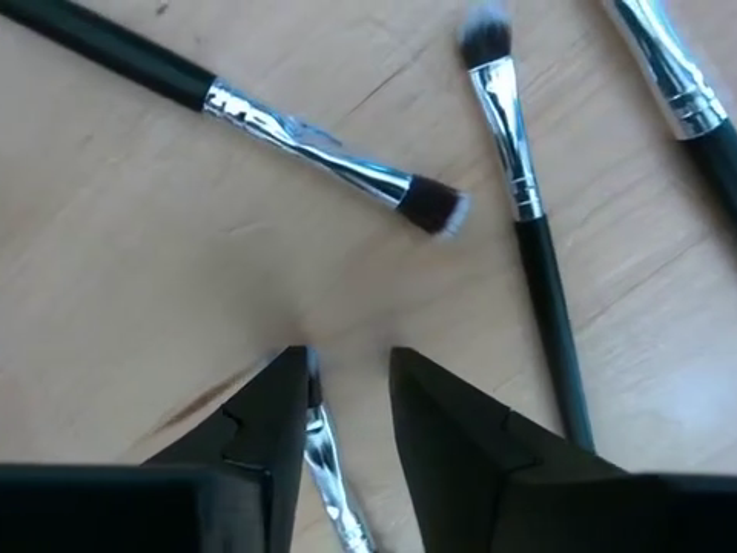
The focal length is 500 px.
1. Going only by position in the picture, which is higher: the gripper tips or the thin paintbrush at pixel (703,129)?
the thin paintbrush at pixel (703,129)
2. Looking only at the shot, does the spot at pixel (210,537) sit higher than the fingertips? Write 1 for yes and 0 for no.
0
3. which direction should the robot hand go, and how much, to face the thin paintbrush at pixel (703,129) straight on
6.7 cm right, 5.0 cm up
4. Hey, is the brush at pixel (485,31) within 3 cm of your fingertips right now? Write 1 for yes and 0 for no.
0
